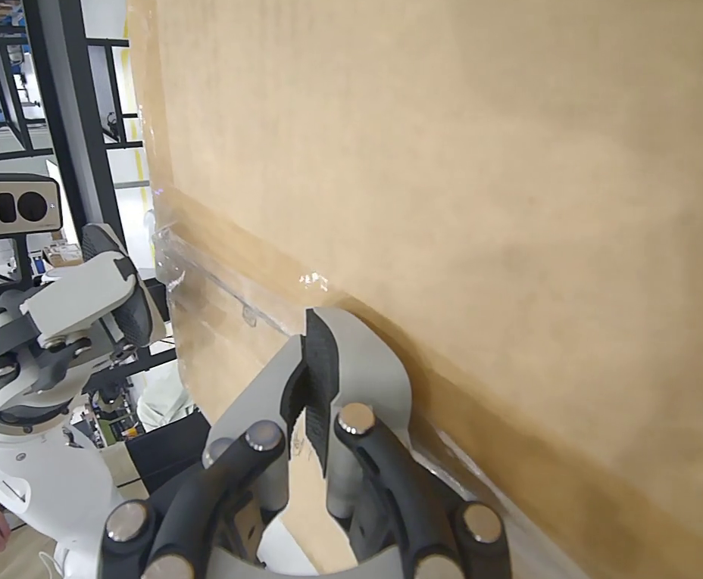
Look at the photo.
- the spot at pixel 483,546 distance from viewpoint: 63 mm
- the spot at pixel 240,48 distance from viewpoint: 118 mm
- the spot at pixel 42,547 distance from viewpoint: 586 mm
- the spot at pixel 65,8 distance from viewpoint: 420 mm
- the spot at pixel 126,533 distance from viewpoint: 60 mm
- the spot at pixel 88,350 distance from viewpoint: 173 mm
